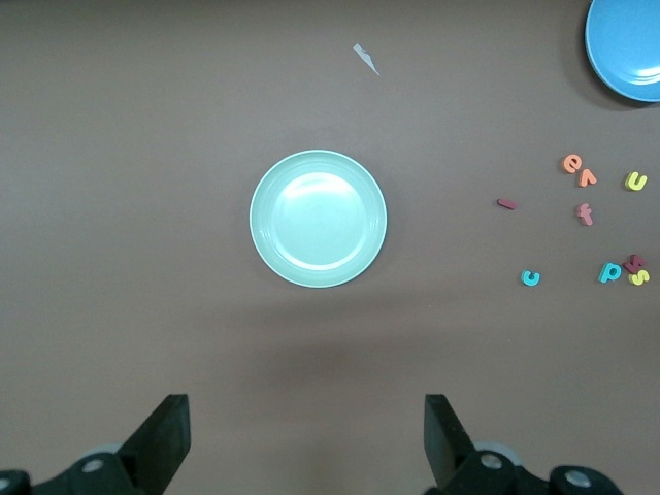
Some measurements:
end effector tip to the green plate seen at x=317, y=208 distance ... 44.7 cm
